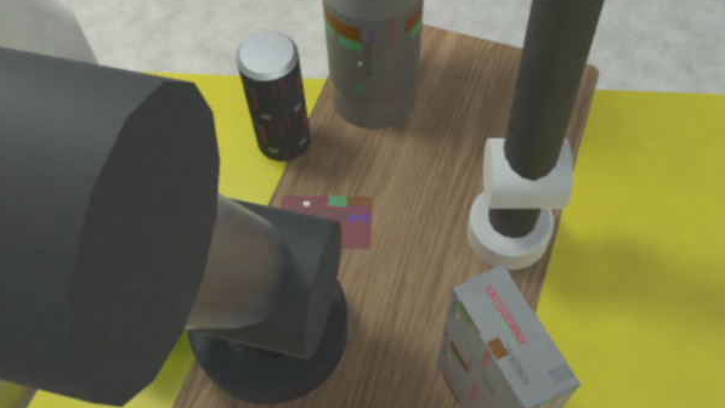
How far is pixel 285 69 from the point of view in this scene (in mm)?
641

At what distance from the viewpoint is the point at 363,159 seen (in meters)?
0.75

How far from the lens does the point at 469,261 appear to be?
2.285 ft

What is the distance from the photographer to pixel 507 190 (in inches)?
23.30

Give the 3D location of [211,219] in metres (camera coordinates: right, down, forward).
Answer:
(-0.055, 0.006, 0.283)

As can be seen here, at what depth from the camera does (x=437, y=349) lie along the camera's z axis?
0.66 m

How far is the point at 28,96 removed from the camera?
0.20 m

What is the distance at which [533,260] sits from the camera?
68.3cm

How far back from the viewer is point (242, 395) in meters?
0.62

